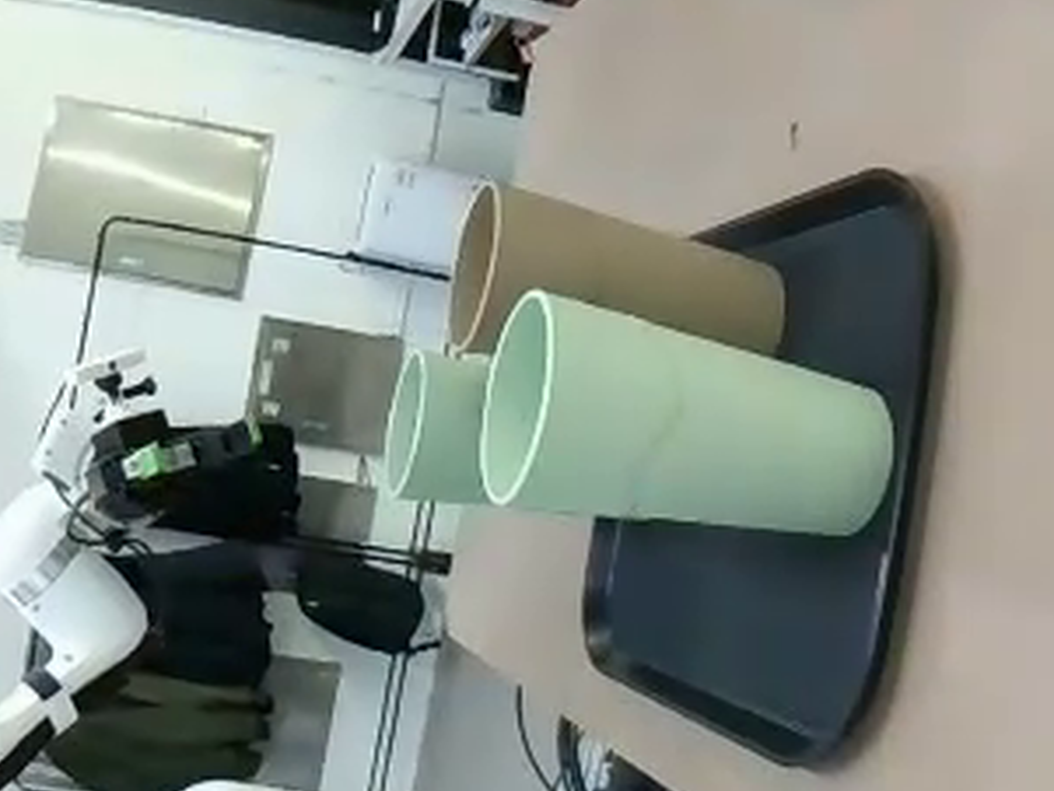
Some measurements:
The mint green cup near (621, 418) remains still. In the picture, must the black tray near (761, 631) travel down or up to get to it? Up
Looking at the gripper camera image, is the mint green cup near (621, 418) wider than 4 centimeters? Yep
